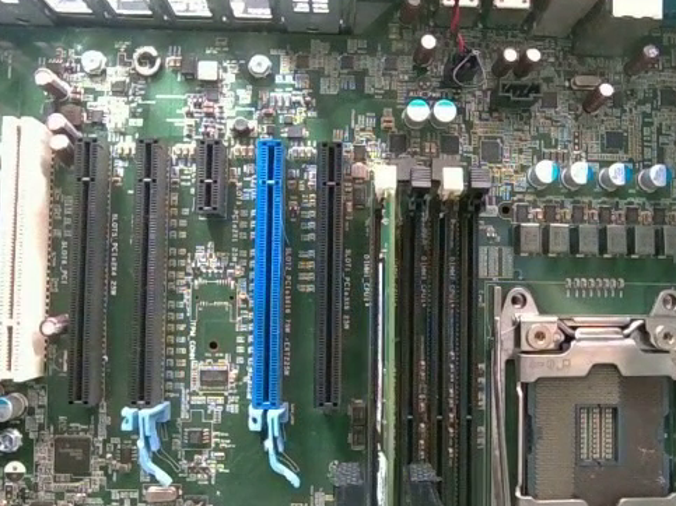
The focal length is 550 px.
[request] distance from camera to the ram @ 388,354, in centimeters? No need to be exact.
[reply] 18cm
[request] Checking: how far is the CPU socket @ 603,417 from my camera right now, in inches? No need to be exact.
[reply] 7in
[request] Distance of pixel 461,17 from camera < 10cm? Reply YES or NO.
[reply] NO
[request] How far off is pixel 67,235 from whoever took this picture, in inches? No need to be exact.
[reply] 8in
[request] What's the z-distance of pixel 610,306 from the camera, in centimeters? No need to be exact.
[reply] 19cm
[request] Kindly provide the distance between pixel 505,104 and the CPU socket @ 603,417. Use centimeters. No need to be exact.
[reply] 12cm
